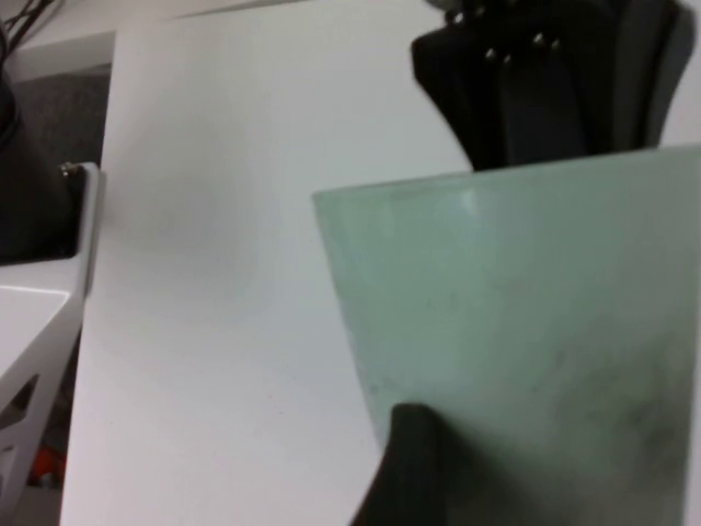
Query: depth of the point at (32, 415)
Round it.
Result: roughly 47cm
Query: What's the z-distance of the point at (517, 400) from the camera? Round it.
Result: roughly 11cm
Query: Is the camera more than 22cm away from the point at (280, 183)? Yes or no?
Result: yes
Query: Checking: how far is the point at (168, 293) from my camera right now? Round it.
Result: roughly 44cm
